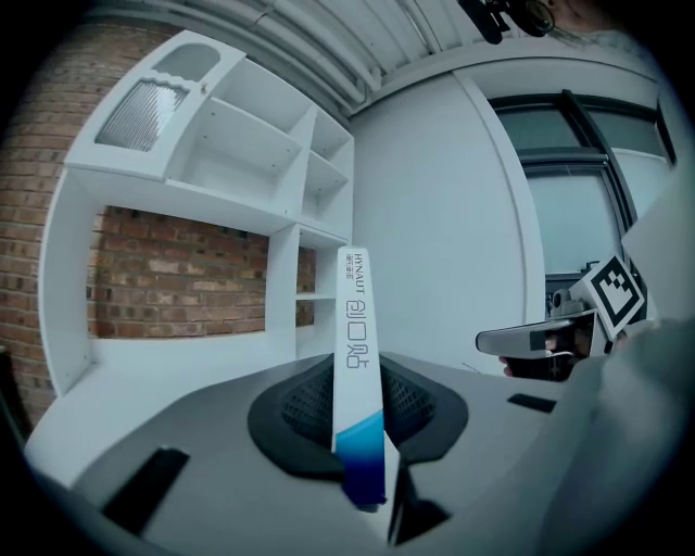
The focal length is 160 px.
> Is the box at (353, 326) more distant from the camera than 18 centimetres?
No
> Camera distance of the point at (342, 266)?
11.4 centimetres
> If I'm looking through this camera, how far away is the point at (491, 292)?
62.4 centimetres
> Could you estimate how far the point at (280, 229) is from the camera?
60.4 centimetres
> Can you tell if the point at (263, 354) is more than 100 centimetres away from the camera?
No
> How far does the camera sit from the point at (412, 279)?
88.7 centimetres
> For this image, determine the depth of the point at (238, 171).
54.5 centimetres
> How far is the point at (263, 354) to the box at (353, 326)?
64.1 centimetres
